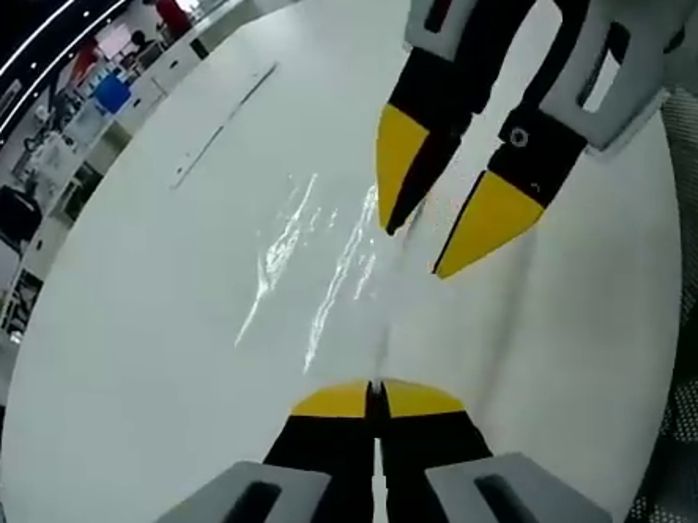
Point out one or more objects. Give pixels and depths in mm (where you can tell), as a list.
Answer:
- clear zip bag (315,260)
- thin strip (224,128): 486 mm
- white table (172,366): 281 mm

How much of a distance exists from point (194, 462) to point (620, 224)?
364mm

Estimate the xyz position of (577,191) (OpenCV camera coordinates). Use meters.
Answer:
(0.159, -0.045, 0.190)

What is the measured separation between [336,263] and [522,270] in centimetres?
13.5

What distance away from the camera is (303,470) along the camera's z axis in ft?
0.209

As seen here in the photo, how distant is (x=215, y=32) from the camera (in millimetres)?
2591

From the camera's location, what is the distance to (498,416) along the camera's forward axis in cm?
15.6

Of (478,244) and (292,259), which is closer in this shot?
(478,244)

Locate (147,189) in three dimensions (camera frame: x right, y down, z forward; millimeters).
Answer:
(-373, -120, 522)

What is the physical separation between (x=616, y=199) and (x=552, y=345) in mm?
114

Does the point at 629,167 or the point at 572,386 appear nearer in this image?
the point at 572,386

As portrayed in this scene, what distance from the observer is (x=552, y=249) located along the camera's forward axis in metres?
0.183

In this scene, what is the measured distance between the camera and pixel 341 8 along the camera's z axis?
1.969ft

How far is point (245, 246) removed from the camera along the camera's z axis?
0.312 meters

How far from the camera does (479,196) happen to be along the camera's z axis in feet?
0.367

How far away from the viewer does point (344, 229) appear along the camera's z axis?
0.268 m

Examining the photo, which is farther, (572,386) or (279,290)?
(279,290)

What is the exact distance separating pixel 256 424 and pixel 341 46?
1.756ft
